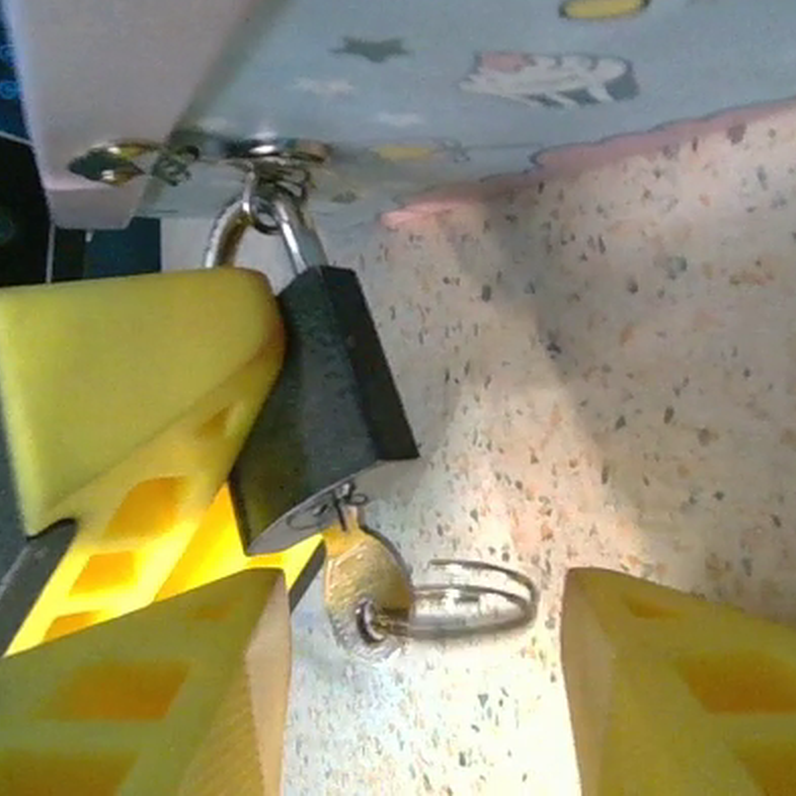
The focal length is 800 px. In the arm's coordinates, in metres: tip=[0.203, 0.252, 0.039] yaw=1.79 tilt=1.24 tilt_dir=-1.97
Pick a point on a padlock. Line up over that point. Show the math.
Padlock: pixel (329, 422)
Going straight down, the gripper lands at: (427, 612)
Offset right in the image ≈ -0.005 m
Offset up in the image ≈ 0.023 m
Image right, in the arm's axes = (cos(yaw), sin(yaw)) = (cos(1.79), sin(1.79)) = (-0.217, 0.976)
Image up, in the arm's axes = (-sin(yaw), cos(yaw)) = (-0.976, -0.217)
Move = offset right · image right + offset up · image up = -0.005 · (-0.217, 0.976) + 0.023 · (-0.976, -0.217) = (-0.021, -0.010) m
Target = tip + move = (0.203, 0.252) + (-0.021, -0.010) = (0.182, 0.242) m
Length of the move = √((-0.021)² + (-0.010)²) = 0.023 m
Lined up to begin with (within 0.02 m)? 0.023 ≥ 0.02, so no
